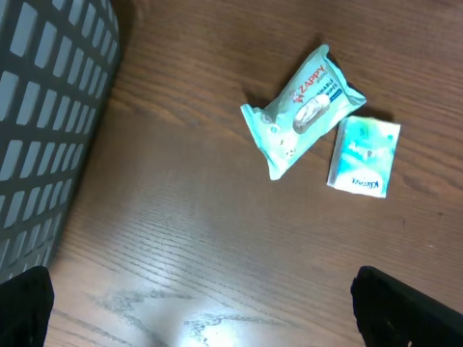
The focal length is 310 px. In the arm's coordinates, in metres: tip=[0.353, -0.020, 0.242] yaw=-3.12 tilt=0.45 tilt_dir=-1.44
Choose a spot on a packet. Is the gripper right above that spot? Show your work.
Packet: at (317, 99)
Where the gripper would land: (210, 203)
Offset right in the image ~ 0.102 m
Offset up in the image ~ 0.105 m
Image right, in the arm's axes = (cos(yaw), sin(yaw)) = (cos(-3.12), sin(-3.12)) = (-1.000, -0.022)
Image up, in the arm's axes = (-sin(yaw), cos(yaw)) = (0.022, -1.000)
Move = offset right * image right + offset up * image up = 0.102 * (-1.000, -0.022) + 0.105 * (0.022, -1.000) = (-0.100, -0.107) m
Target = tip + move = (0.353, -0.020) + (-0.100, -0.107) = (0.253, -0.127) m
Distance to move = sqrt((-0.100)**2 + (-0.107)**2) = 0.146 m
Lined up (within 0.02 m)? 0.146 >= 0.02, so no
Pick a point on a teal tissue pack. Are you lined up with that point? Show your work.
Teal tissue pack: at (367, 139)
Where the gripper would land: (210, 203)
Offset right in the image ~ 0.154 m
Offset up in the image ~ 0.069 m
Image right, in the arm's axes = (cos(yaw), sin(yaw)) = (cos(-3.12), sin(-3.12)) = (-1.000, -0.022)
Image up, in the arm's axes = (-sin(yaw), cos(yaw)) = (0.022, -1.000)
Move = offset right * image right + offset up * image up = 0.154 * (-1.000, -0.022) + 0.069 * (0.022, -1.000) = (-0.152, -0.072) m
Target = tip + move = (0.353, -0.020) + (-0.152, -0.072) = (0.201, -0.092) m
Distance to move = sqrt((-0.152)**2 + (-0.072)**2) = 0.168 m
Lined up (within 0.02 m)? 0.168 >= 0.02, so no
